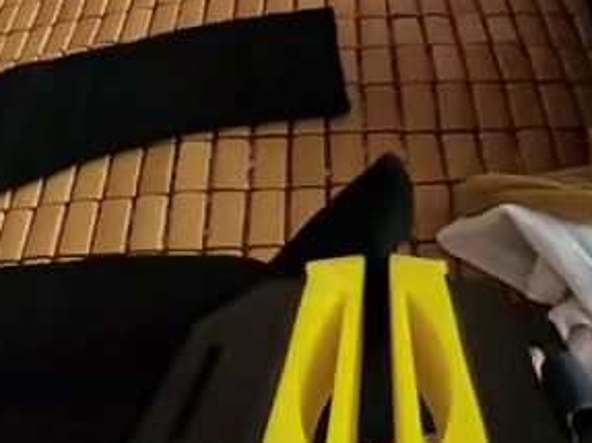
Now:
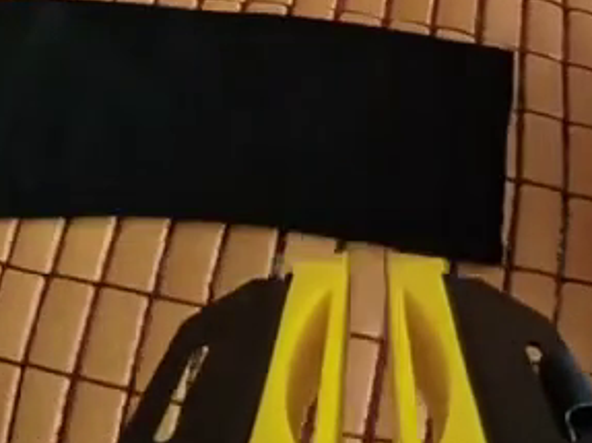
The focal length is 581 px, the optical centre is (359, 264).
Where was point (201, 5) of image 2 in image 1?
[119, 42]
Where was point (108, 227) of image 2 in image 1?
[71, 171]
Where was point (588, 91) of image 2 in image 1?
[375, 27]
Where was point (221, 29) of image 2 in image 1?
[130, 53]
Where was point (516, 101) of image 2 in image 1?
[323, 46]
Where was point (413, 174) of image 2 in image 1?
[256, 97]
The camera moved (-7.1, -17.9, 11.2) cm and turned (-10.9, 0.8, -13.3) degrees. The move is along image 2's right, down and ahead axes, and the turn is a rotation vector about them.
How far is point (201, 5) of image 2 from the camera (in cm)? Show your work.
Same point in image 1: (119, 42)
Lens distortion: too large to triangulate
Estimated depth ~ 31.8 cm
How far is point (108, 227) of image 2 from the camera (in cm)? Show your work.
Same point in image 1: (71, 171)
Lens distortion: too large to triangulate
Estimated depth ~ 27.4 cm
